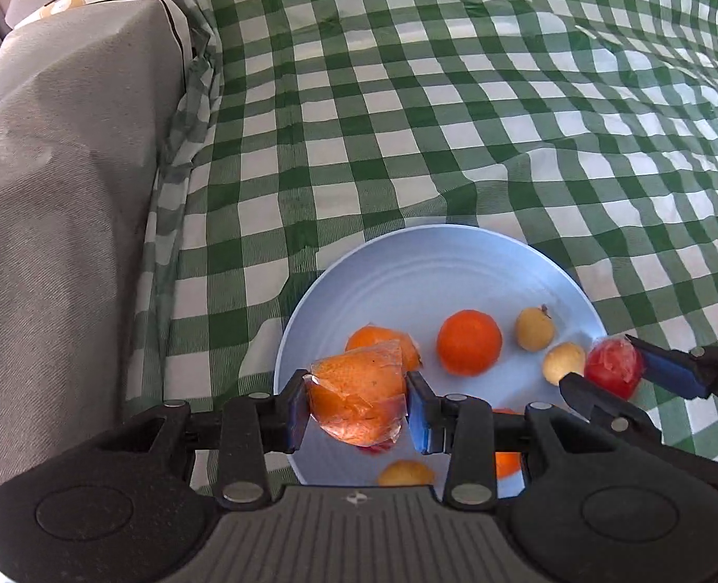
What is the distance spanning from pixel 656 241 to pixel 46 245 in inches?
17.08

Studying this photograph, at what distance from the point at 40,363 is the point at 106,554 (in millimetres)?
148

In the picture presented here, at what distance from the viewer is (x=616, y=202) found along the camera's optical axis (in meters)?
0.28

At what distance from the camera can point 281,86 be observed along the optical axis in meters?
0.36

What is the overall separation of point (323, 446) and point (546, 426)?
14.0 centimetres

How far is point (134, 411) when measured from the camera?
20.1 cm

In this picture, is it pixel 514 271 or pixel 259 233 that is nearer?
pixel 514 271

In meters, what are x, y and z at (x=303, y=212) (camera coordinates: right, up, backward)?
(-0.042, 0.059, -0.287)

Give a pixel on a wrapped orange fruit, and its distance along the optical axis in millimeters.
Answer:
(357, 398), 126 millimeters

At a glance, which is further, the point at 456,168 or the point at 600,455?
the point at 456,168

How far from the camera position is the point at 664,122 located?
1.045 ft

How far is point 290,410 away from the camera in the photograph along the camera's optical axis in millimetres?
104

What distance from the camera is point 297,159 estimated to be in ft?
1.02

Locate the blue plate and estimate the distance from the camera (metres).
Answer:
(423, 271), 0.246 metres

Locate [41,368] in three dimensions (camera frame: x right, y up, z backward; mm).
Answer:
(-148, -37, -133)

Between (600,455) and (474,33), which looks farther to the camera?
(474,33)

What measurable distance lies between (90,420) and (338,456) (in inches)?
5.34

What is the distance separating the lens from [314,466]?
0.608ft

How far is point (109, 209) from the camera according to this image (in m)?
0.21
